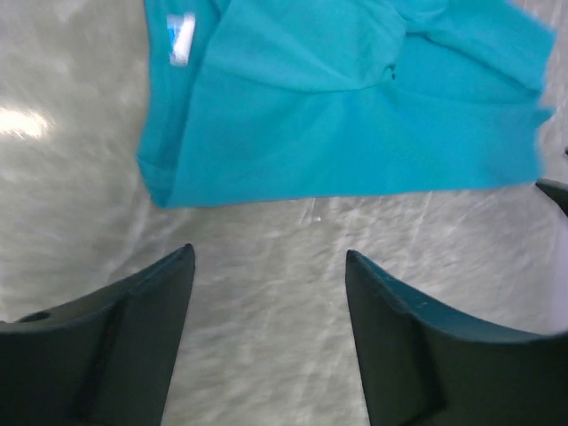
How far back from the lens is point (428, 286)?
42.1 cm
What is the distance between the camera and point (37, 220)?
19.8 cm
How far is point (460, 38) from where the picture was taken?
39.3 cm
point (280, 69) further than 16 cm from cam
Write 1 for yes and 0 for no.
1
